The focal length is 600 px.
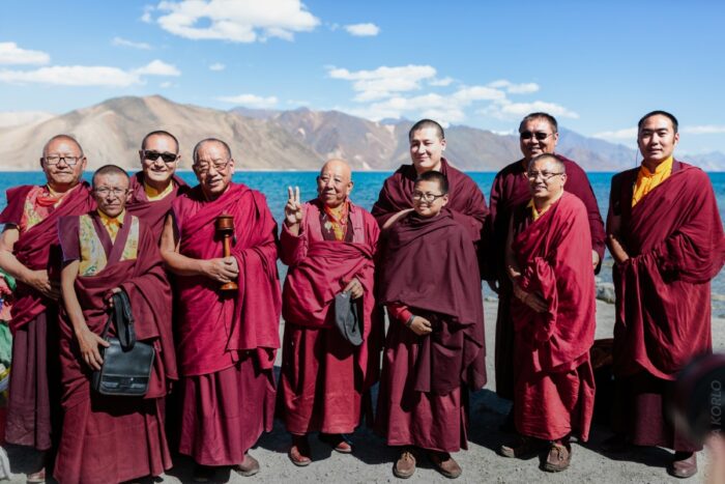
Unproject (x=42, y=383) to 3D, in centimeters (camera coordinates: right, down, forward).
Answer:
(-203, 90, 379)

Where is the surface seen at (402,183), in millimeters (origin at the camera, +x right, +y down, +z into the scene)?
(290, -422, 4348)

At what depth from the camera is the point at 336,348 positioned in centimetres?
405

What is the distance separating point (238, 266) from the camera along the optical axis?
373cm

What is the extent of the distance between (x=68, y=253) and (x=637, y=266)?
3.54 metres

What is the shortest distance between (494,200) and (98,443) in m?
3.13

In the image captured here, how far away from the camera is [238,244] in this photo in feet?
12.6

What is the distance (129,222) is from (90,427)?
4.07 ft

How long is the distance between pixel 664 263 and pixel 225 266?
280 centimetres

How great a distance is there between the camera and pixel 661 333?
3875 millimetres

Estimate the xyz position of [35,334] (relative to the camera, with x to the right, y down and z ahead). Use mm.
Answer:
(-2078, 586, 3799)

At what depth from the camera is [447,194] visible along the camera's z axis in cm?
402

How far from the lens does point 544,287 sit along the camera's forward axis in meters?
3.74

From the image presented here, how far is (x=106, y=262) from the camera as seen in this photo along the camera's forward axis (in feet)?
11.6

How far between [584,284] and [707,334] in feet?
3.04

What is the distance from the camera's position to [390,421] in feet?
12.8

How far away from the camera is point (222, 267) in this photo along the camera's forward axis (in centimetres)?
366

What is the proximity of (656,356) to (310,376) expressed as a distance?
229 cm
